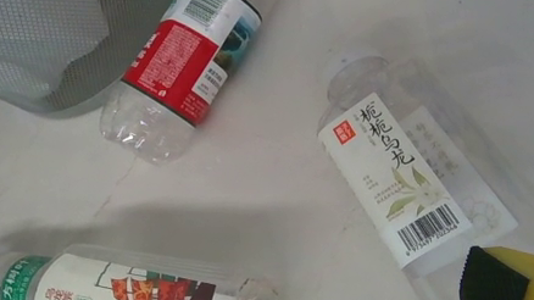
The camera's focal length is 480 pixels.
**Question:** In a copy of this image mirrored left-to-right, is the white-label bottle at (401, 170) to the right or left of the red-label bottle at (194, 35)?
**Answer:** left

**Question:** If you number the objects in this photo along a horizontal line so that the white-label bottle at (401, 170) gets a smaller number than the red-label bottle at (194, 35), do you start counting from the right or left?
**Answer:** right

